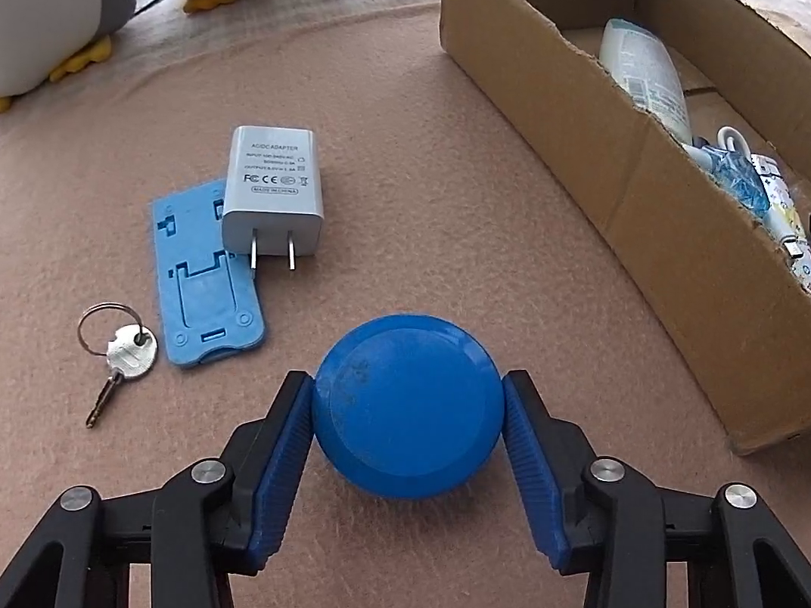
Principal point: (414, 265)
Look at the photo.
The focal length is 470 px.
(1) Taking the camera as the origin, where is the white power adapter? Express it as x, y, z in millimeters along x right, y down, z forward.
Solution: [-46, -25, 150]
(2) What is the camera-relative position of the blue round disc, in millimeters, with the axes x right, y down, z forward?
Solution: [0, 33, 106]
